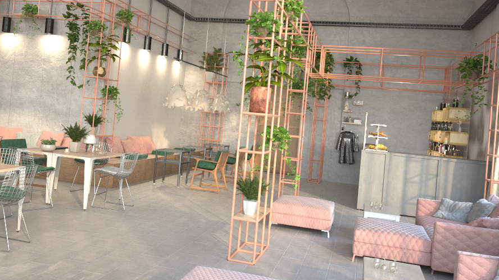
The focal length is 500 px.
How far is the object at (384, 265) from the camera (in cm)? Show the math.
Edge pixels: (374, 264), (397, 268)
Actual size ≈ 21.2 cm
Size in the image = √((397 - 374)² + (268 - 264)²) = 23 px
Depth = focal length × actual size / size in the image = 500 × 21.2 / 23 = 460.9 cm
